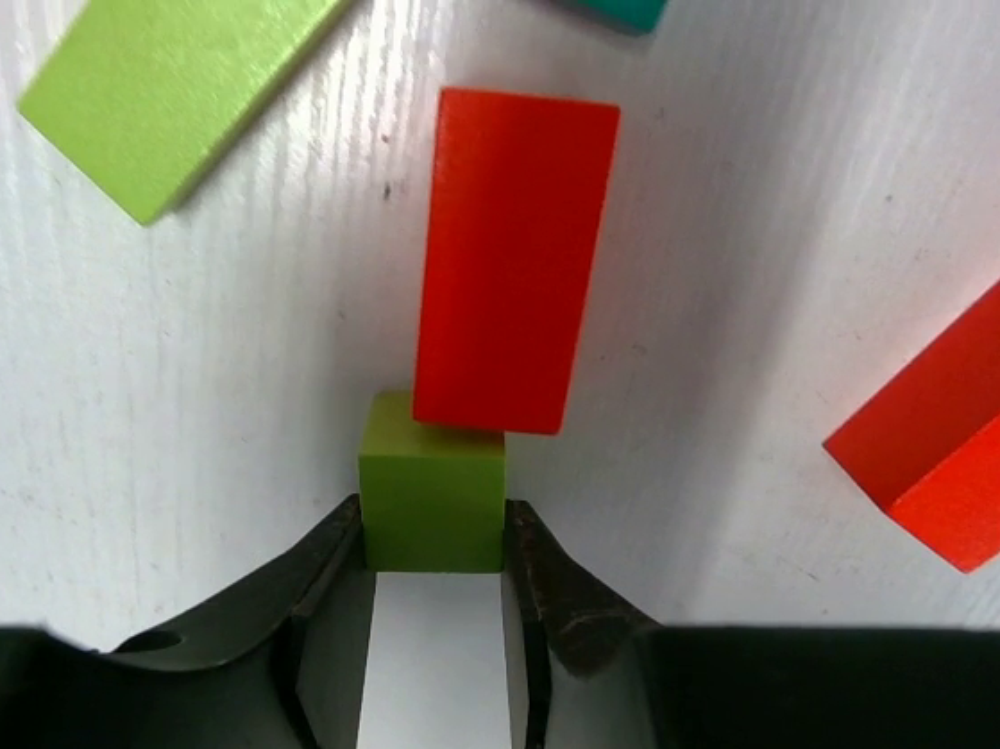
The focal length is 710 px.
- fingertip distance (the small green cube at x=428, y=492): 1 in
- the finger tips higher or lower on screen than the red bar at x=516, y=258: Lower
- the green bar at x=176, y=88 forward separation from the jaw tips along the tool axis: 1 in
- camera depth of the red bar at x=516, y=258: 4 in
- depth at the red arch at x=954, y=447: 5 in
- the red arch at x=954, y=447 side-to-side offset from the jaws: Right 3 in
